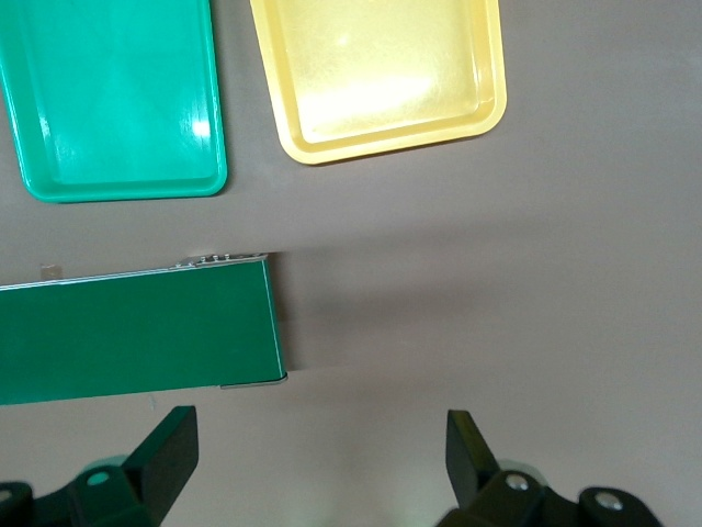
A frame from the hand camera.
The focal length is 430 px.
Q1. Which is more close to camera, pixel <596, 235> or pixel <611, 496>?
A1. Pixel <611, 496>, I think.

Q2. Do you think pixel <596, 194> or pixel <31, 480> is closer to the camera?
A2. pixel <596, 194>

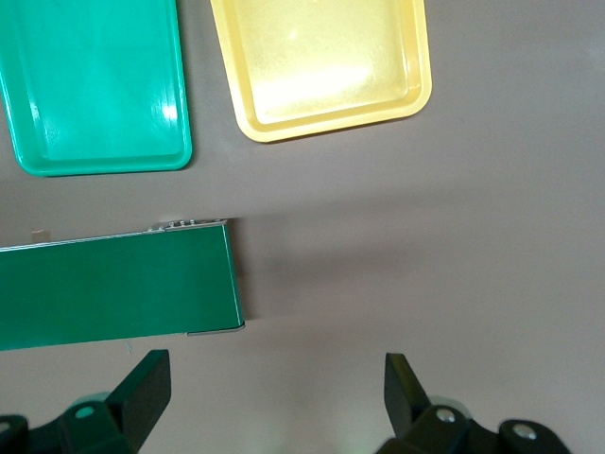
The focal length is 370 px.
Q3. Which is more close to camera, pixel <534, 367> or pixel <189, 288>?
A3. Pixel <189, 288>, I think.

